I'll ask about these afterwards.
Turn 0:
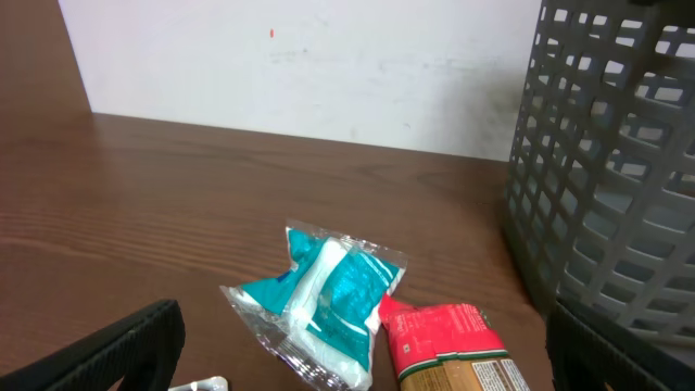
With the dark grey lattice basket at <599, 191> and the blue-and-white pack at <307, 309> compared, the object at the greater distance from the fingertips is the dark grey lattice basket.
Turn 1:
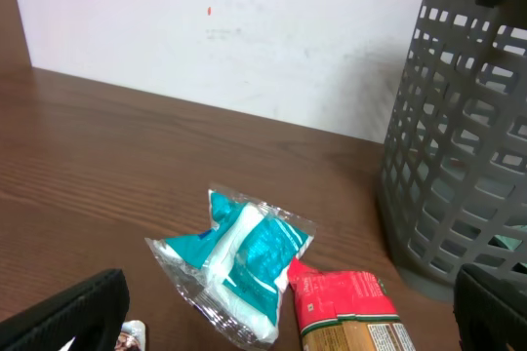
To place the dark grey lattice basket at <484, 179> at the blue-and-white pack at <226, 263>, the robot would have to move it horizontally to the left in the image.
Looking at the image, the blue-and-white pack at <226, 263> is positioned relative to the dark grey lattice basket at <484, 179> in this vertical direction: down.
